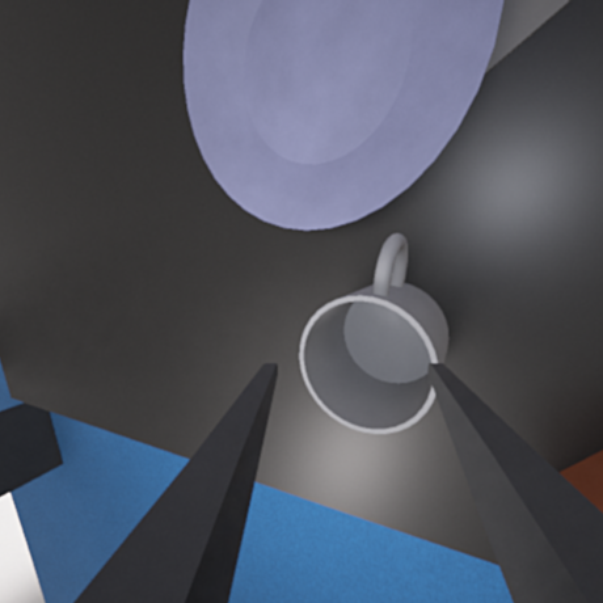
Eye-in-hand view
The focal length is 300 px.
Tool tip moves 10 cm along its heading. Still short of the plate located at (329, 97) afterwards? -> yes
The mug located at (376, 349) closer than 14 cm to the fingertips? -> yes
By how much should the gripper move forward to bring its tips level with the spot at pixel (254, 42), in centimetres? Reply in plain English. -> The forward distance from the fingertips along the gripper's pointing direction to the spot at pixel (254, 42) is 18.4 cm.
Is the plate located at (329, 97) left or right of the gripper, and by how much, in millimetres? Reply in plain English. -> The left-right offset of the plate located at (329, 97) with respect to the end effector is 13 mm left.
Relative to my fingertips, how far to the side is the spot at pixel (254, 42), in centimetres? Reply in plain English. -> The side-to-side move that centers the gripper on the spot at pixel (254, 42) is 7.4 cm left.
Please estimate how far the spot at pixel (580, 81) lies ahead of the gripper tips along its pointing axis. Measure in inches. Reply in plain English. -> The spot at pixel (580, 81) lies ahead of the gripper tips, along the gripper axis, by 3.4 in.
